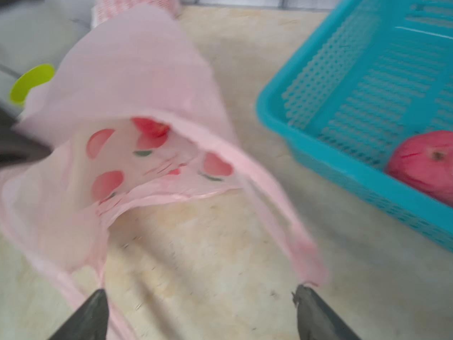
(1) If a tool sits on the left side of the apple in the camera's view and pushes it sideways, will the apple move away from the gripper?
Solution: yes
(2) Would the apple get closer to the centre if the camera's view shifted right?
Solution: yes
